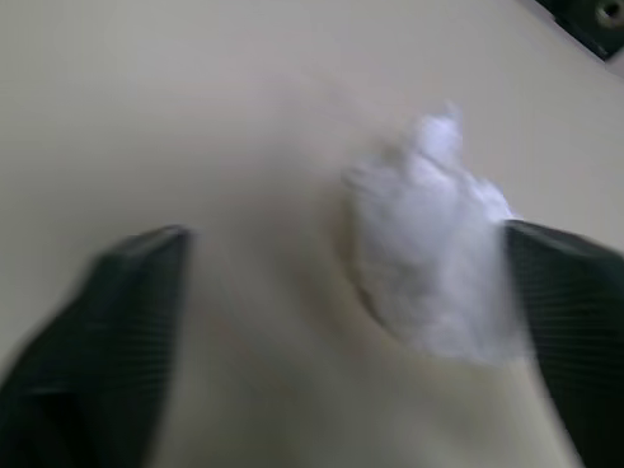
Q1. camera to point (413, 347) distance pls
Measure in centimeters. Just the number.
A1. 11

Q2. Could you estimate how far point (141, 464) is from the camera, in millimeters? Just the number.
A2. 68

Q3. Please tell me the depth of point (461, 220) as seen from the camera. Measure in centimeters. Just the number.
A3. 10

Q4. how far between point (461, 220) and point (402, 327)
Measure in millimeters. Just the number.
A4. 25

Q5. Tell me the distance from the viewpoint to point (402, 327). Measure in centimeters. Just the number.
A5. 11

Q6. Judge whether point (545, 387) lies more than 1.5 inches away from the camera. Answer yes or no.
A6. yes

